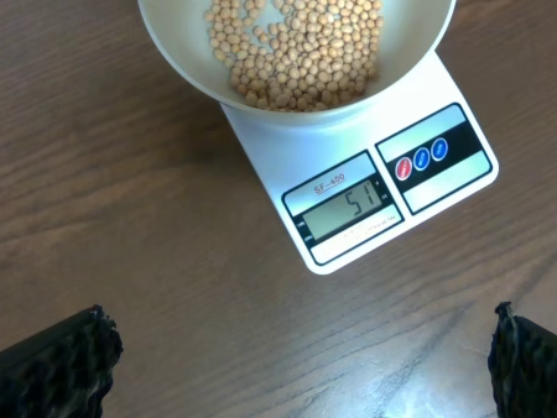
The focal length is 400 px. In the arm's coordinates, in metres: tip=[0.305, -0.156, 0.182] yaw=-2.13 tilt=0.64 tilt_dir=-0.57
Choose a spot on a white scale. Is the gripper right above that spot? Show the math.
White scale: at (363, 176)
Where the gripper would land: (304, 294)
Gap right in the picture ≈ 0.039 m
Gap up in the picture ≈ 0.080 m
Picture right, in the arm's axes = (cos(yaw), sin(yaw)) = (cos(-2.13), sin(-2.13)) = (-0.531, -0.848)
Picture up, in the arm's axes = (-sin(yaw), cos(yaw)) = (0.848, -0.531)
Move = gap right × picture right + gap up × picture up = 0.039 × (-0.531, -0.848) + 0.080 × (0.848, -0.531) = (0.047, -0.076) m
Goal = tip + move = (0.305, -0.156) + (0.047, -0.076) = (0.352, -0.232) m
Length of the move = √(0.047² + (-0.076)²) = 0.089 m
Lined up (within 0.02 m)? 0.089 ≥ 0.02, so no
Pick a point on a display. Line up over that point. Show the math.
Display: at (358, 202)
Where the gripper would land: (304, 294)
Gap right in the picture ≈ 0.035 m
Gap up in the picture ≈ 0.062 m
Picture right, in the arm's axes = (cos(yaw), sin(yaw)) = (cos(-2.13), sin(-2.13)) = (-0.531, -0.848)
Picture up, in the arm's axes = (-sin(yaw), cos(yaw)) = (0.848, -0.531)
Move = gap right × picture right + gap up × picture up = 0.035 × (-0.531, -0.848) + 0.062 × (0.848, -0.531) = (0.034, -0.063) m
Goal = tip + move = (0.305, -0.156) + (0.034, -0.063) = (0.339, -0.219) m
Length of the move = √(0.034² + (-0.063)²) = 0.072 m
Lined up before the move (within 0.02 m)? 0.072 ≥ 0.02, so no
